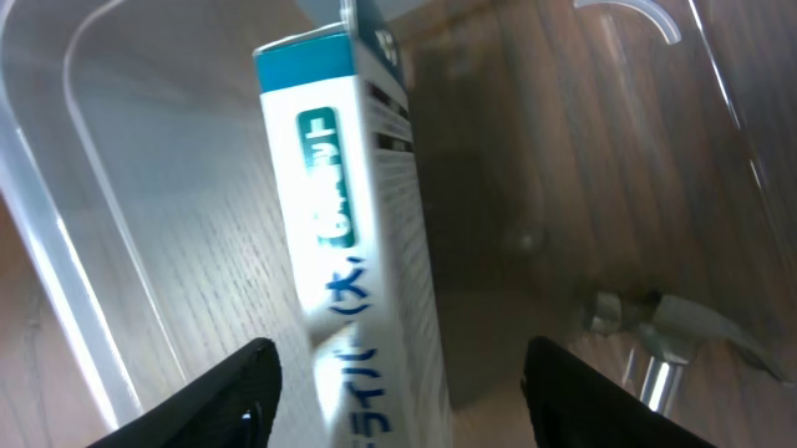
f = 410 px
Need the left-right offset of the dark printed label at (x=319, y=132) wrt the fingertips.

Left: 1.2 centimetres.

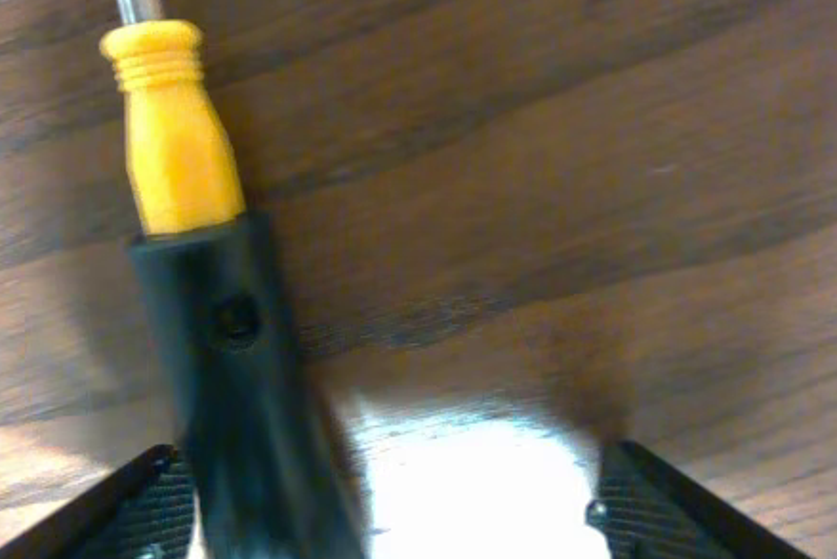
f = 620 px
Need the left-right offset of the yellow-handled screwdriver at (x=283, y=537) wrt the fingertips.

Left: 1.3 centimetres.

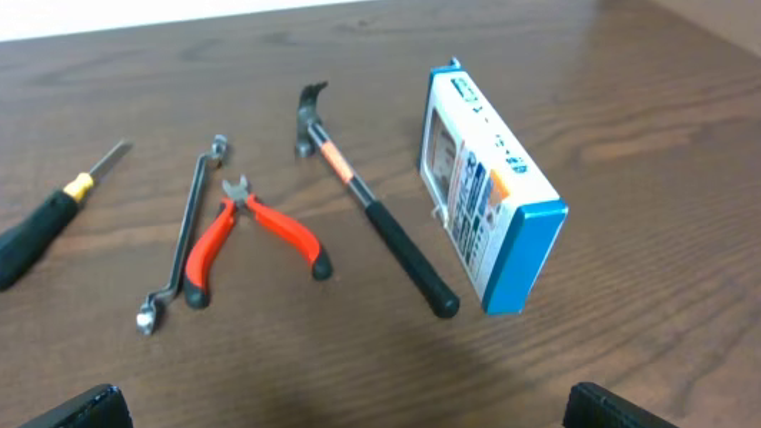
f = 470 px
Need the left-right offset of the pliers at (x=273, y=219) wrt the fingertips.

Left: 4.1 centimetres.

